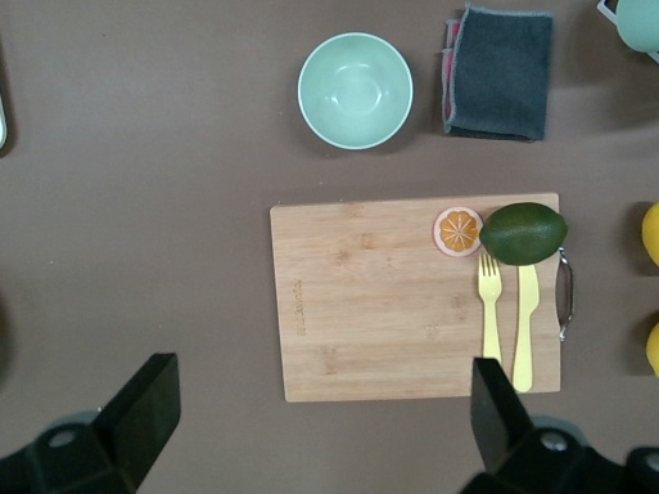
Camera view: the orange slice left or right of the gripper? Right
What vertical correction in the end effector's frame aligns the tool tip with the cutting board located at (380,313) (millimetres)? 135 mm down
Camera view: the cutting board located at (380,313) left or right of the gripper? Right
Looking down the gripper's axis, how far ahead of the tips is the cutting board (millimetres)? ~405 mm
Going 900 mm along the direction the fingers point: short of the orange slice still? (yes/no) No
